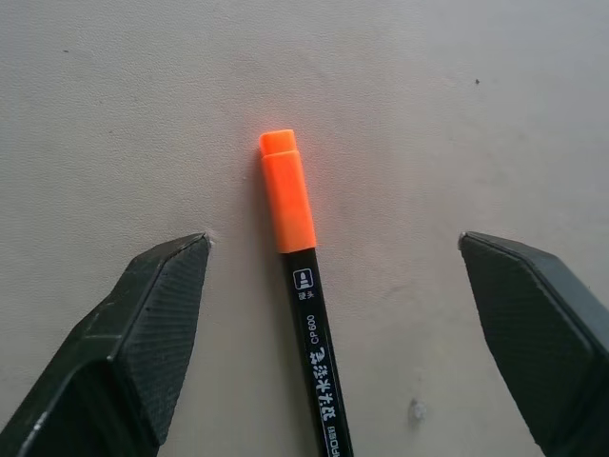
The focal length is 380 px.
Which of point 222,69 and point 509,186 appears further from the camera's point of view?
point 509,186

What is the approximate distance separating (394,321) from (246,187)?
6.7cm

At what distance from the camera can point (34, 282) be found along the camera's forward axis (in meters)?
0.104

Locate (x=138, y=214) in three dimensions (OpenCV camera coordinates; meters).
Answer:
(-0.049, -0.005, 0.110)

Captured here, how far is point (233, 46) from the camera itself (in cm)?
11.8

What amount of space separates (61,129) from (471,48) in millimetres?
144

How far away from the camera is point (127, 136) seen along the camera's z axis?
0.361ft

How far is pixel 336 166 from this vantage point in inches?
4.91

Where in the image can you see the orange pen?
[300, 315]

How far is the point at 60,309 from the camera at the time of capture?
10.5cm

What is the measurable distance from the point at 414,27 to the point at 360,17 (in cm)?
2.1

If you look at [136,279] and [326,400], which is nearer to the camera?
[136,279]

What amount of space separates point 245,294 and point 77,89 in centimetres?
7.8

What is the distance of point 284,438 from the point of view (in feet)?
0.382

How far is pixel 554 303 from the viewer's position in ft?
0.210

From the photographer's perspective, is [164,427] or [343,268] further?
[343,268]

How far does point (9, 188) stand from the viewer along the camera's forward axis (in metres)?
0.103

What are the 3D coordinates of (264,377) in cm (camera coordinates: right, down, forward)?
(-1.3, 4.6, 11.6)
